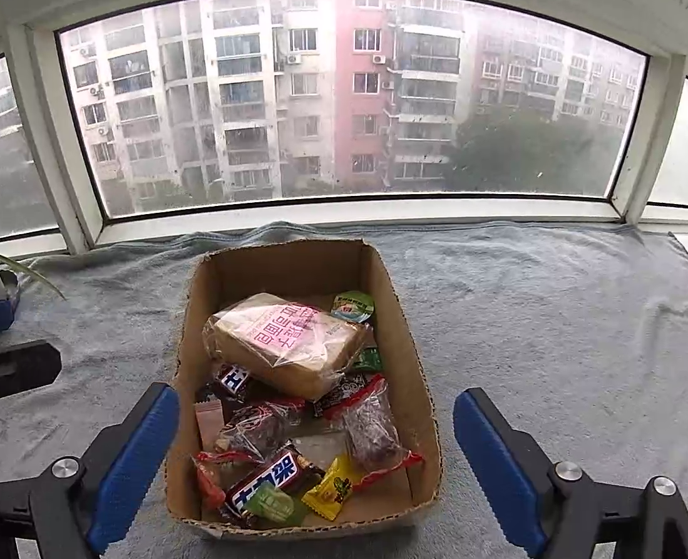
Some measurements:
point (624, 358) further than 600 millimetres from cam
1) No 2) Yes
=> 1) No
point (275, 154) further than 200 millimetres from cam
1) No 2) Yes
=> 2) Yes
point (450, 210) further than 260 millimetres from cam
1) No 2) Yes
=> 2) Yes
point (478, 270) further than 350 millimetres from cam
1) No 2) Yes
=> 2) Yes
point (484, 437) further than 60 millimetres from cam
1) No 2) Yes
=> 2) Yes
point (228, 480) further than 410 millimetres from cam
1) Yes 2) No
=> 2) No
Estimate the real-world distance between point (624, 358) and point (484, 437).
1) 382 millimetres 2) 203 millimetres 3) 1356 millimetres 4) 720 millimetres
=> 1) 382 millimetres
